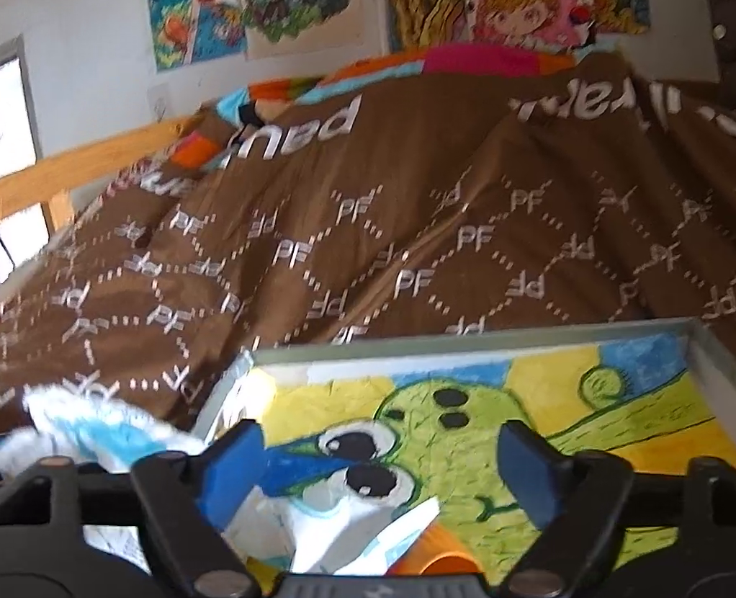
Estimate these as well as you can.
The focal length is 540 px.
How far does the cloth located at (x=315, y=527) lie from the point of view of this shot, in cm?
19.6 centimeters.
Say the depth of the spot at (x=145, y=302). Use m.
It's about 0.434 meters away.
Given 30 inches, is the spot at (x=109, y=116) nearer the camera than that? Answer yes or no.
no
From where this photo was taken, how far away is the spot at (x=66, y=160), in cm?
Roughly 64.5 centimeters.
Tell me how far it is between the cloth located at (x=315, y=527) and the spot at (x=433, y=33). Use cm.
Roughly 97.5 centimeters in a straight line.
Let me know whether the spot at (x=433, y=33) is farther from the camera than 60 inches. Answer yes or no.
no
